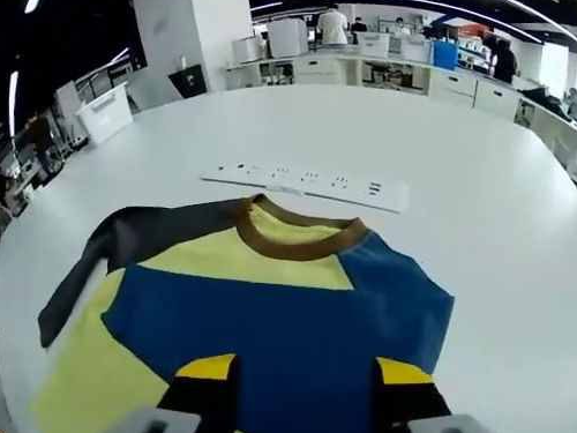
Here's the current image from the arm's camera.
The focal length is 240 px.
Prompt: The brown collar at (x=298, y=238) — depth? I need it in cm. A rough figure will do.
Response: 23 centimetres

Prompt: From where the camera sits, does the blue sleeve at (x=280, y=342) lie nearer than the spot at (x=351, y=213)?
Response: yes

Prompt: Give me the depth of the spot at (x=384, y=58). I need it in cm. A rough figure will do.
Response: 153 centimetres

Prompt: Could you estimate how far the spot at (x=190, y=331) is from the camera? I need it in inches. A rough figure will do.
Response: 7 inches

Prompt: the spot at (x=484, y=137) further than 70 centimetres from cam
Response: no

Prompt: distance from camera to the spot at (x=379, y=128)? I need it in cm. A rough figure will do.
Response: 42 centimetres

